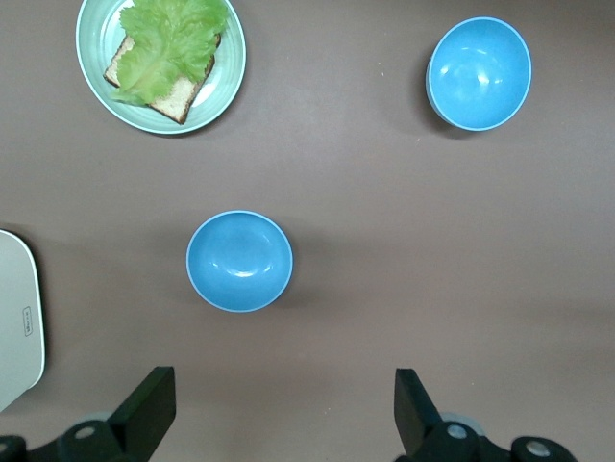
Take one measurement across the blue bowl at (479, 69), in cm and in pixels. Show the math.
Real size ≈ 13.2 cm
Edges: (434, 51), (525, 97)
Apparent size = sqrt((525 - 434)^2 + (97 - 51)^2) = 102 px
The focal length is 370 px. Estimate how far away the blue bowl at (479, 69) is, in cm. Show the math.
Depth = focal length * real size / apparent size = 370 * 13.2 / 102 = 47.9 cm
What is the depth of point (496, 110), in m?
0.500
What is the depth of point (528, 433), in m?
0.629
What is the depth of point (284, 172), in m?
0.516
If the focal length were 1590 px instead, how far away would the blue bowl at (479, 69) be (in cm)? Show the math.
Depth = focal length * real size / apparent size = 1590 * 13.2 / 102 = 205.8 cm
